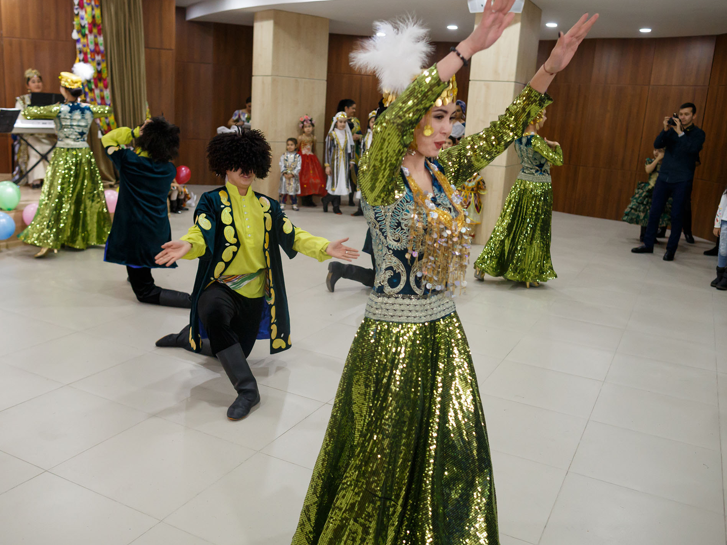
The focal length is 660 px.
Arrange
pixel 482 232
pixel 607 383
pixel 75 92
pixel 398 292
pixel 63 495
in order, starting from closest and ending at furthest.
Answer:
pixel 398 292, pixel 63 495, pixel 607 383, pixel 75 92, pixel 482 232

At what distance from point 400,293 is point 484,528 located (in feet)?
2.33

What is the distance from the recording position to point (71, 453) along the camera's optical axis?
9.24 ft

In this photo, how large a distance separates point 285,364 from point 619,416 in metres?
1.88

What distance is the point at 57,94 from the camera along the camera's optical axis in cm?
840

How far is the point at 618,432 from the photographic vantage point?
332 cm

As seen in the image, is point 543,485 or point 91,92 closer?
point 543,485

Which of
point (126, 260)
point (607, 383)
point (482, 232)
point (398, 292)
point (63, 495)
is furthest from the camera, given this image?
point (482, 232)

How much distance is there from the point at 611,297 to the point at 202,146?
8361 mm

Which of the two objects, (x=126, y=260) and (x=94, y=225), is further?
(x=94, y=225)

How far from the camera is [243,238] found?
3.24 m

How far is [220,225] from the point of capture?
3190mm

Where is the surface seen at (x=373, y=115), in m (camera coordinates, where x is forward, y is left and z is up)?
(7.96, -0.12, 1.91)

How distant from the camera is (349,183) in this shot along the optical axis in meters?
9.94

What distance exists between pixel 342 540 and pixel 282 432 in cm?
134

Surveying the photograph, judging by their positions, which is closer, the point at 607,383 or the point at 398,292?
the point at 398,292

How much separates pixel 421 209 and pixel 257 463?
1.54 meters

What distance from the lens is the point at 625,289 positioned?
6204mm

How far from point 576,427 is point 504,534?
3.49ft

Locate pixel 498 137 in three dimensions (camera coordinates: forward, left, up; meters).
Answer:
(2.08, -0.43, 0.43)

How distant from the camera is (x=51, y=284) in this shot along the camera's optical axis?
527 centimetres

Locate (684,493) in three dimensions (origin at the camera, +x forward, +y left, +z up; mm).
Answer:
(2803, -1348, -931)

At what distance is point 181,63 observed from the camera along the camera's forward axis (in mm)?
11441
